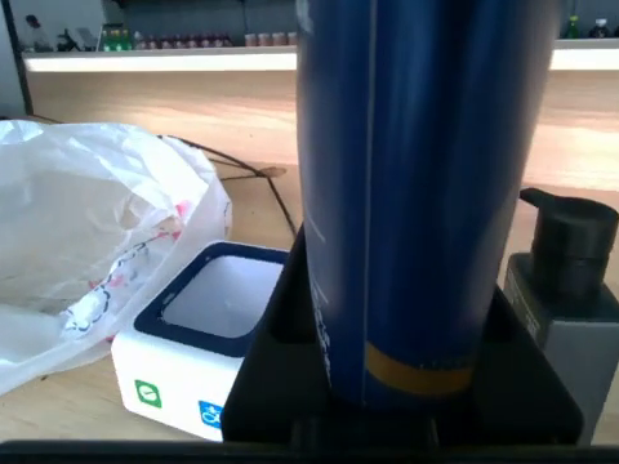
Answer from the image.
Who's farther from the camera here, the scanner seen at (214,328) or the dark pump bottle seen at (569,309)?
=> the scanner
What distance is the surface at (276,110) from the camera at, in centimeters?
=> 66.2 cm
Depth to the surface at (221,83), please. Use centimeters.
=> 68.2 cm
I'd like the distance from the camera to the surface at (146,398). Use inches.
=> 9.9 in
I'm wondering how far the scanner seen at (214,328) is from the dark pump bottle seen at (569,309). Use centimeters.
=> 18.0 cm
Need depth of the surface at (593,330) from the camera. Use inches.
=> 6.2 in
